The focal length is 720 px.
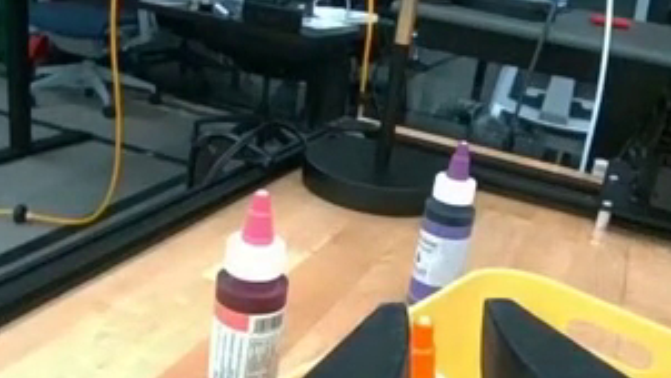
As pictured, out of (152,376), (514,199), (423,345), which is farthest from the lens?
(514,199)

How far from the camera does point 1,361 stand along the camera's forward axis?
0.390 meters

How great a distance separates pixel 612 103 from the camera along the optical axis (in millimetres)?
988

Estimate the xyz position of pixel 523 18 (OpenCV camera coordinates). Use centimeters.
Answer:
(31.7, -28.5, 119.7)

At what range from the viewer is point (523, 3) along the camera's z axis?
122.8cm

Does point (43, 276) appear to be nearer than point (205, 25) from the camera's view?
Yes

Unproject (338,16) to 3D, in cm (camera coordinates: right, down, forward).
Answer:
(1.7, -59.1, 249.7)

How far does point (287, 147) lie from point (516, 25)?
1.881 feet

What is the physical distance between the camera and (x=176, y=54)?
379.9cm

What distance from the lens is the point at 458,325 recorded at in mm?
376

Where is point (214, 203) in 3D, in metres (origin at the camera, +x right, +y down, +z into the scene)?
(-0.102, 0.013, 0.627)

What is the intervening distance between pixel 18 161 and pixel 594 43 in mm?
2664

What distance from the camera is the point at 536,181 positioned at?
77.8 centimetres

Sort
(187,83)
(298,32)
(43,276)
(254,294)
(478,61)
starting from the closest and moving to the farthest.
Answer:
(254,294), (43,276), (478,61), (298,32), (187,83)

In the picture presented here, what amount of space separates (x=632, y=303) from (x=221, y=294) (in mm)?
362

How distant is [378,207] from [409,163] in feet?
0.323

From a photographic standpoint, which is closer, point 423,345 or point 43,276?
point 423,345

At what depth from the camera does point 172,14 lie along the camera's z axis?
238.9 cm

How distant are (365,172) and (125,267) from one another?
27.2 cm

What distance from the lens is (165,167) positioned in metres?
3.250

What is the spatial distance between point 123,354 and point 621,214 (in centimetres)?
51.9

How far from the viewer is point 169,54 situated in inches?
149.68

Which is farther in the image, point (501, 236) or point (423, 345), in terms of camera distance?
point (501, 236)
